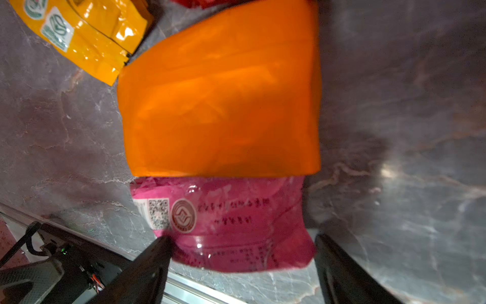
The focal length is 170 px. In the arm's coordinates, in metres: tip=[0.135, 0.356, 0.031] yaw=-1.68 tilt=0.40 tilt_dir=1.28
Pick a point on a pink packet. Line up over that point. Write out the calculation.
Pink packet: pixel (231, 222)
Going straight down, the gripper lands at: (253, 219)
Offset right in the image ≈ 0.000 m
Offset up in the image ≈ 0.027 m
Image right, in the arm's axes = (cos(yaw), sin(yaw)) = (cos(-1.68), sin(-1.68)) = (-0.109, -0.994)
Image up, in the arm's axes = (-sin(yaw), cos(yaw)) = (0.994, -0.109)
Move = offset right × image right + offset up × image up = 0.000 × (-0.109, -0.994) + 0.027 × (0.994, -0.109) = (0.027, -0.003) m
Target = tip + move = (0.135, 0.356) + (0.027, -0.003) = (0.162, 0.353) m
Distance to move = √(0.027² + (-0.003)²) = 0.027 m
Lined up to begin with (within 0.02 m)? 0.027 ≥ 0.02, so no
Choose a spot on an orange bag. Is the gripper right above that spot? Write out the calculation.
Orange bag: pixel (225, 73)
Going straight down, the gripper lands at: (253, 219)
Offset right in the image ≈ -0.005 m
Offset up in the image ≈ 0.084 m
Image right, in the arm's axes = (cos(yaw), sin(yaw)) = (cos(-1.68), sin(-1.68)) = (-0.109, -0.994)
Image up, in the arm's axes = (-sin(yaw), cos(yaw)) = (0.994, -0.109)
Move = offset right × image right + offset up × image up = -0.005 × (-0.109, -0.994) + 0.084 × (0.994, -0.109) = (0.084, -0.004) m
Target = tip + move = (0.135, 0.356) + (0.084, -0.004) = (0.219, 0.352) m
Distance to move = √(0.084² + (-0.004)²) = 0.084 m
Lined up (within 0.02 m)? 0.084 ≥ 0.02, so no
